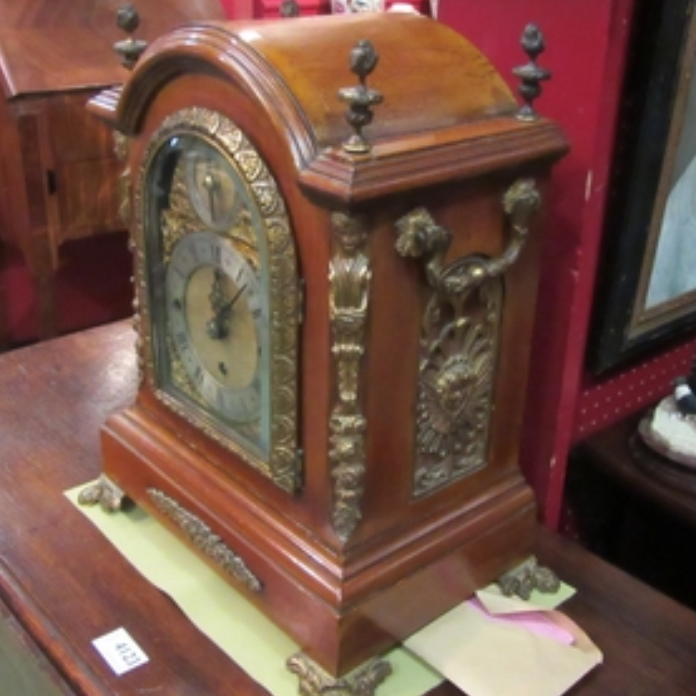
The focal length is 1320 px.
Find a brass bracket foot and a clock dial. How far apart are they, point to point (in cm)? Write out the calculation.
Brass bracket foot: at (337, 692), depth ≈ 80.0 cm
Clock dial: at (222, 290), depth ≈ 83.5 cm
Offset in the image plane ≈ 25.5 cm
Depth offset = 83.5 − 80.0 = 3.5 cm
Straight-line distance = √(offset in the image plane² + depth offset²) = √(25.5² + 3.5²) = 25.7 cm
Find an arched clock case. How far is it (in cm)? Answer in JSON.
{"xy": [332, 320], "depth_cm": 74.6}
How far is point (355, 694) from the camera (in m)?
0.80
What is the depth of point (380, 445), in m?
0.79
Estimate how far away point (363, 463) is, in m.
0.78
